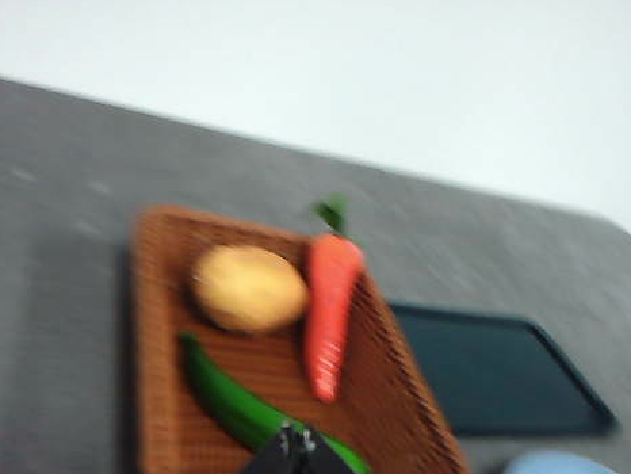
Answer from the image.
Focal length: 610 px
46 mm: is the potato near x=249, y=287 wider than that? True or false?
true
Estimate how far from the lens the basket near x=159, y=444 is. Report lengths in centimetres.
Approximately 29.6 cm.
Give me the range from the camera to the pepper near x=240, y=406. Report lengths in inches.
The pepper near x=240, y=406 sits about 14.8 in away.
